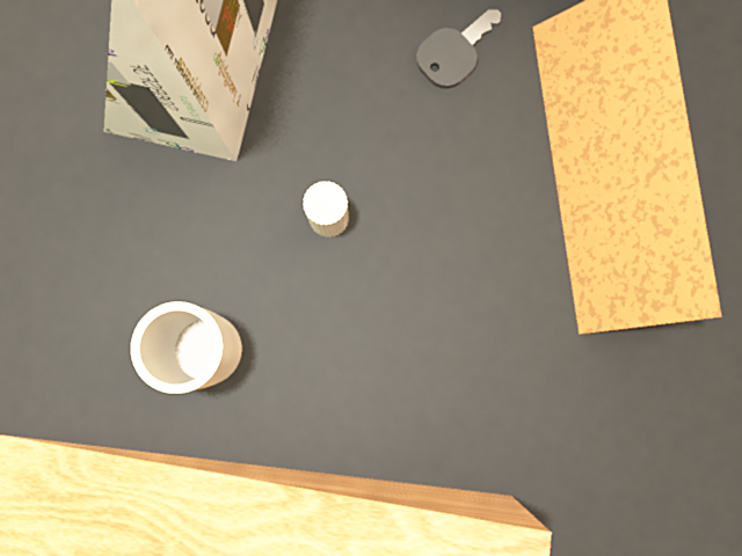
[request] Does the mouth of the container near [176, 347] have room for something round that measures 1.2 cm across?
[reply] Yes.
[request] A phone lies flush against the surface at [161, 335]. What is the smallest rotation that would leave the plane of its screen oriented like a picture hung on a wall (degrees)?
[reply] 1
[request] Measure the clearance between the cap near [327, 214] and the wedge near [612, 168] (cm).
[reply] 8.8
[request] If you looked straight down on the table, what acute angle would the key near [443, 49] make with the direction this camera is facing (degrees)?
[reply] 44
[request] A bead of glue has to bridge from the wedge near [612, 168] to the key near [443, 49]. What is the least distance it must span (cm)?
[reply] 1.5
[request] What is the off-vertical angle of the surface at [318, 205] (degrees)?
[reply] 90
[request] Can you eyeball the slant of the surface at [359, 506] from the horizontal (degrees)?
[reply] 17
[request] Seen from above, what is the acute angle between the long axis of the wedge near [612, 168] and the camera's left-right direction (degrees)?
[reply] 83
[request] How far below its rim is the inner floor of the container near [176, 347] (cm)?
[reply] 4.6
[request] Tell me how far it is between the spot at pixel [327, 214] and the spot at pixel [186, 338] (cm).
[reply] 7.9
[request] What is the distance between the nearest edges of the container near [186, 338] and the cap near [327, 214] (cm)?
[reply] 5.0
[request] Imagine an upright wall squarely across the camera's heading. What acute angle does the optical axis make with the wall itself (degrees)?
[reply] 6
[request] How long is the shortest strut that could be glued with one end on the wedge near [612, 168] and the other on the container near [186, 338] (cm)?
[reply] 13.7
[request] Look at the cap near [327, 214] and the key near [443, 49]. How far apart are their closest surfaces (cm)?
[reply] 6.4
